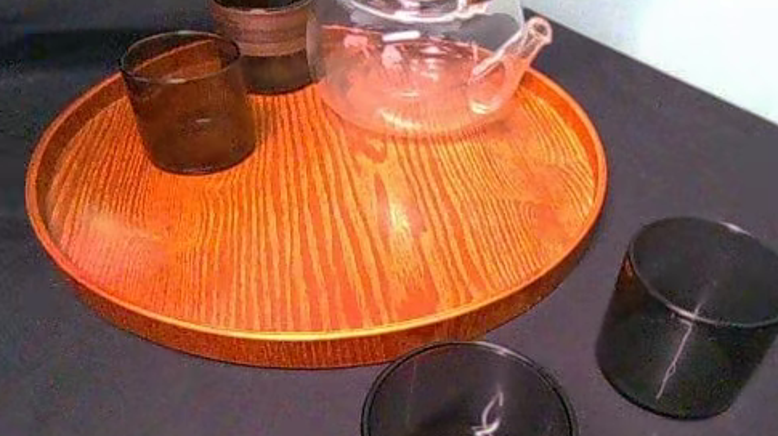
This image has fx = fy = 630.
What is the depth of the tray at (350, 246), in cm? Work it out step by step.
Real size: about 28.2 cm
Opposite edges: (31, 222), (596, 218)
Size in the image = sqrt((596 - 31)^2 + (222 - 218)^2) = 565 px
Distance = focal length * real size / size in the image = 630 * 28.2 / 565 = 31.4 cm
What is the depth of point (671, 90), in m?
0.478
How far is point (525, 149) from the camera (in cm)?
40.1
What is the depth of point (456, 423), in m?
0.243
